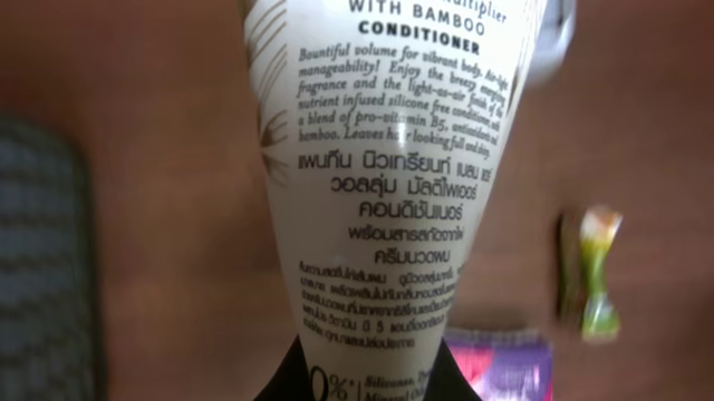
Q1. Estimate how far from the lens the white conditioner tube near (384, 167) is. Measure in mm. Use a full sentence.
A1. Looking through the camera, the white conditioner tube near (384, 167) is about 64 mm away.

Q2. I need the actual distance from the surface at (137, 314) to the white conditioner tube near (384, 167), not the on-screen one. Measure in mm. Use a full sentence.
A2. distance from the surface at (137, 314) to the white conditioner tube near (384, 167) is roughly 445 mm

Q3. Checking: how far is the surface at (160, 243) from the surface at (194, 149)? Measure in mm. Use a full sentence.
A3. Measured point to point, the surface at (160, 243) and the surface at (194, 149) are 113 mm apart.

Q4. please estimate depth for the surface at (194, 149)
Measure in mm. Use a full sentence.
A4. From the viewpoint of this photo, the surface at (194, 149) is 412 mm away.

Q5. What's the z-distance of the surface at (137, 314) from the camera? Measure in mm. Use a full sentence.
A5. The photo places the surface at (137, 314) at a depth of 405 mm.

